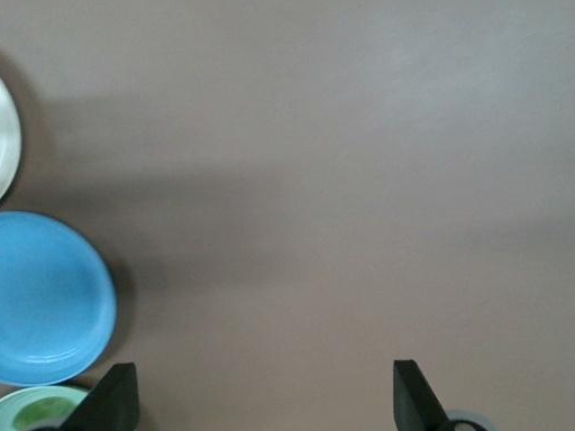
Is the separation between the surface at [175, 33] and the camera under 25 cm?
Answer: No
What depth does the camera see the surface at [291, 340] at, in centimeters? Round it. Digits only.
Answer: 50
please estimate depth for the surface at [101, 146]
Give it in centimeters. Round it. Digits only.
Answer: 46
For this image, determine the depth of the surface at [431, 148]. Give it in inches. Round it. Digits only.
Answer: 18
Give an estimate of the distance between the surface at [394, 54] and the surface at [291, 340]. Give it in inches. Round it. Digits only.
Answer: 13
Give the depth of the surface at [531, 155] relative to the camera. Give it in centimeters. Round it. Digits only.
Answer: 45
